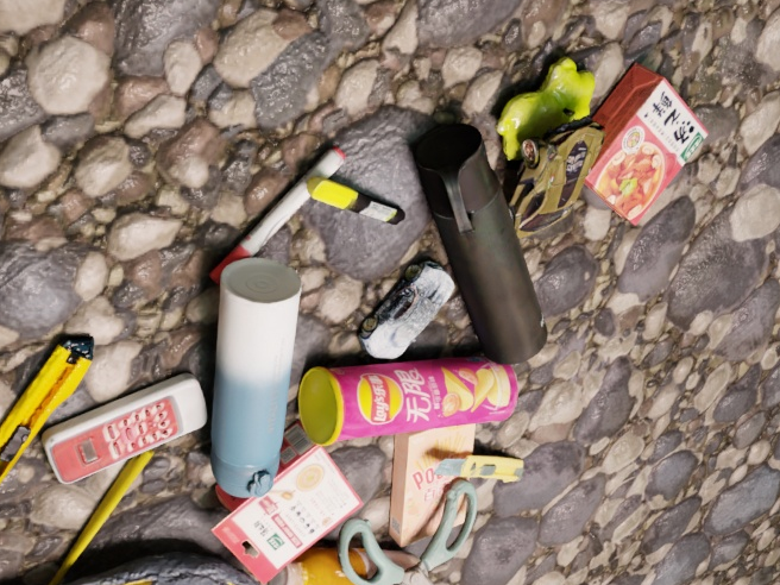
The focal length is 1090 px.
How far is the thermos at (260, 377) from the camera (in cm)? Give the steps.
Edges: (260, 258), (247, 498)
Actual span parallel to the image plane: about 20.2 cm
Span in pixels = sqrt((260 - 247)^2 + (498 - 258)^2) = 240 px
Depth = focal length * actual span / span in pixels = 1090 * 20.2 / 240 = 91.7 cm
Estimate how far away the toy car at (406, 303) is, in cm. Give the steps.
Edges: (442, 266), (368, 355)
Actual span parallel to the image plane: about 10.6 cm
Span in pixels = sqrt((442 - 368)^2 + (355 - 266)^2) = 116 px
Depth = focal length * actual span / span in pixels = 1090 * 10.6 / 116 = 99.6 cm
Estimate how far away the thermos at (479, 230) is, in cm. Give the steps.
Edges: (439, 123), (524, 361)
Actual span parallel to the image plane: about 22.7 cm
Span in pixels = sqrt((524 - 439)^2 + (361 - 123)^2) = 253 px
Depth = focal length * actual span / span in pixels = 1090 * 22.7 / 253 = 97.8 cm
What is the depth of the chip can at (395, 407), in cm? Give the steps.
Edges: (298, 408), (518, 393)
Actual span parallel to the image plane: about 20.9 cm
Span in pixels = sqrt((518 - 298)^2 + (408 - 393)^2) = 221 px
Depth = focal length * actual span / span in pixels = 1090 * 20.9 / 221 = 103.1 cm
